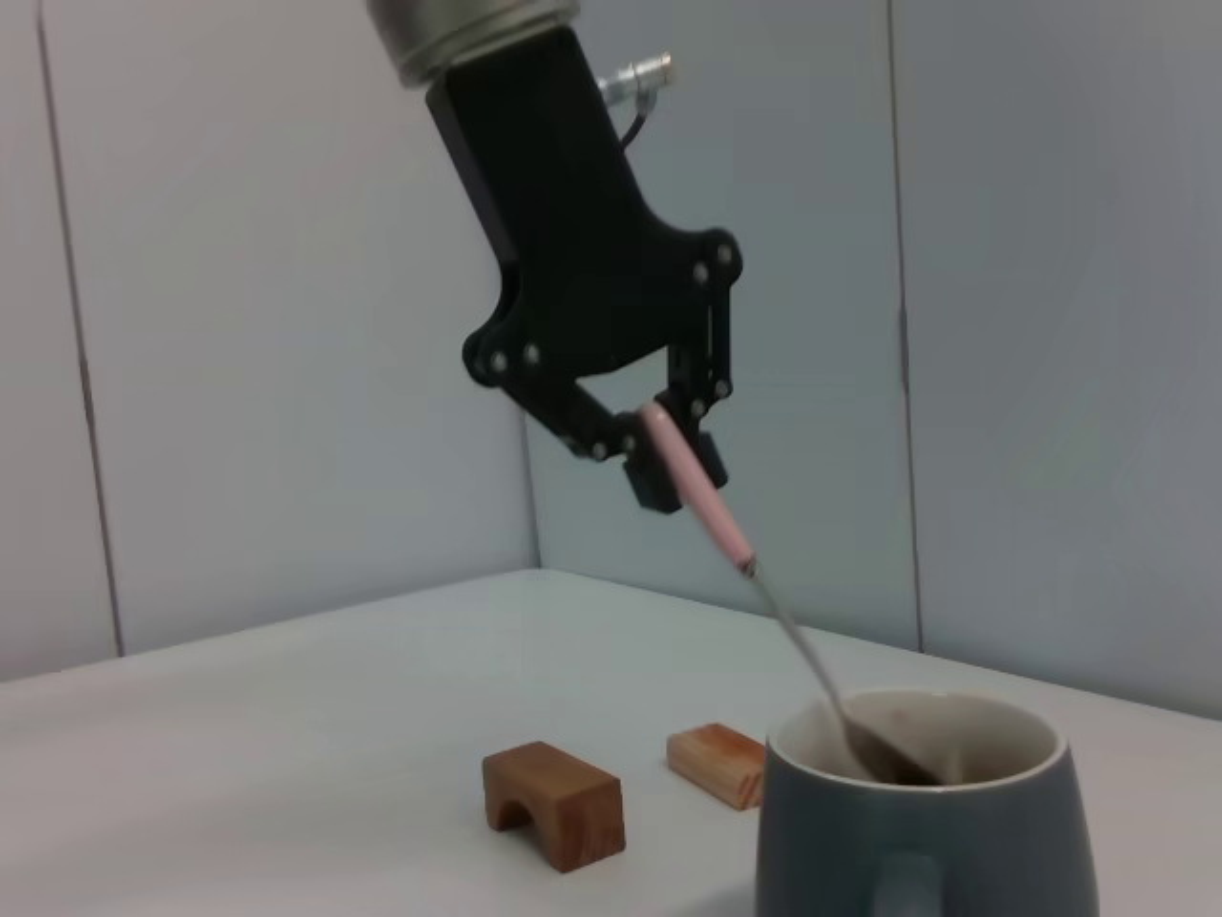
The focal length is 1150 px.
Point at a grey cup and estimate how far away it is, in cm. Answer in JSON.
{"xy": [995, 845], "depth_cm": 27.2}
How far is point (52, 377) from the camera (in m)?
0.81
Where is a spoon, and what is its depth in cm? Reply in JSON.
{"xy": [881, 759], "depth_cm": 33.7}
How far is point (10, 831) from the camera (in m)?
0.51
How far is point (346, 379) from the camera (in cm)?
91.7
